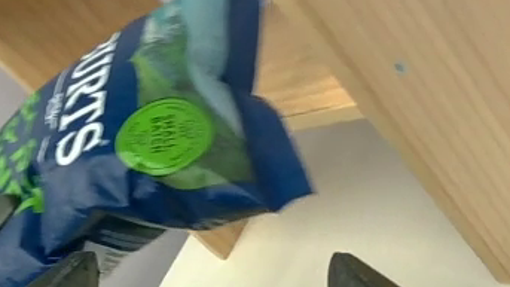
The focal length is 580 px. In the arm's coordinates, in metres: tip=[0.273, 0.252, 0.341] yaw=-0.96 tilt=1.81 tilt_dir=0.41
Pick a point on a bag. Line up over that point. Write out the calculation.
Bag: at (139, 147)
Spot straight below the gripper: below the image
Gap right in the image ≈ -0.008 m
Gap up in the image ≈ 0.042 m
Image right, in the arm's axes = (cos(yaw), sin(yaw)) = (cos(-0.96), sin(-0.96)) = (0.574, -0.819)
Image up, in the arm's axes = (-sin(yaw), cos(yaw)) = (0.819, 0.574)
Move = gap right · image right + gap up · image up = -0.008 · (0.574, -0.819) + 0.042 · (0.819, 0.574) = (0.030, 0.031) m
New position = tip + move = (0.273, 0.252) + (0.030, 0.031) = (0.303, 0.283) m
Length of the move = √(0.030² + 0.031²) = 0.043 m
Already lined up (within 0.02 m)? 0.043 ≥ 0.02, so no
